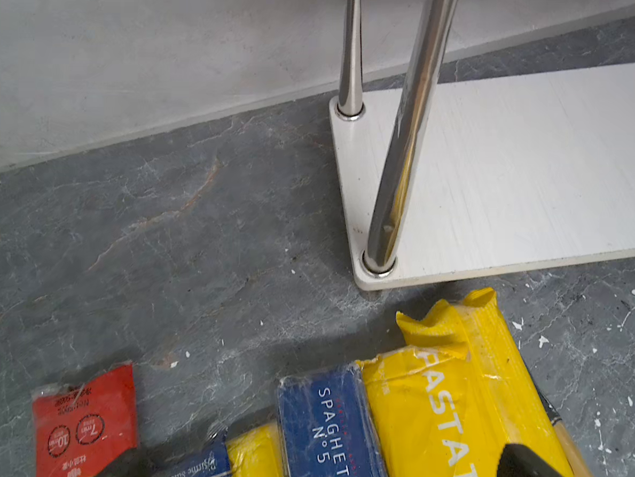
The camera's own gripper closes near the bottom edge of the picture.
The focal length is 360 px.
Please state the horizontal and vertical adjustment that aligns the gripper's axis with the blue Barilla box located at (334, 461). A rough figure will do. Right 1 cm, down 13 cm.
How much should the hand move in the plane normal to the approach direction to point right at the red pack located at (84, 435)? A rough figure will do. Left 18 cm, down 15 cm.
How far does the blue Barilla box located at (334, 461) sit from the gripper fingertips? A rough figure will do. Approx. 17 cm.
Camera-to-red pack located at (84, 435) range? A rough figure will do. Approx. 28 cm.
